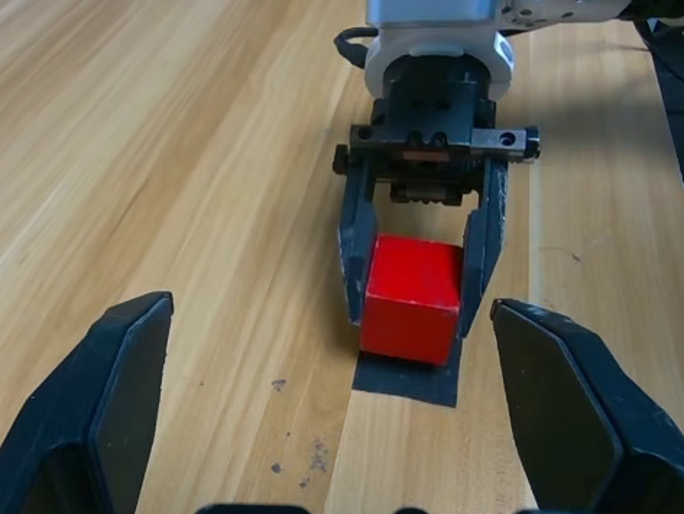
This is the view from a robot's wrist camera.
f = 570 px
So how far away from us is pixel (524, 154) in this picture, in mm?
256
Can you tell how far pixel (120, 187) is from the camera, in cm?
37.7
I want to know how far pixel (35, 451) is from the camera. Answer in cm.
7.0
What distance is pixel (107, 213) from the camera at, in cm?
35.9
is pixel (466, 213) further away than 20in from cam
nope
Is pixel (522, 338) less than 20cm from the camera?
yep
